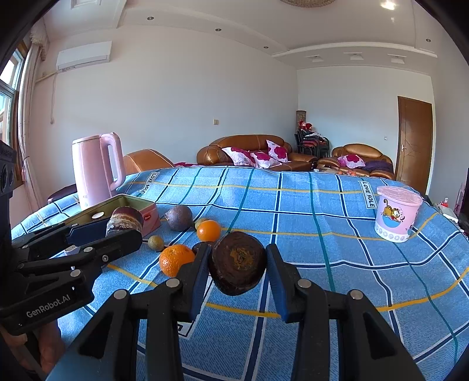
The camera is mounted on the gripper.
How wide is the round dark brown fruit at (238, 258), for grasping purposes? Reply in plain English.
3.8 cm, roughly.

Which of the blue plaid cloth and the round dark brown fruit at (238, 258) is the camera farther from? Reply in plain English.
the blue plaid cloth

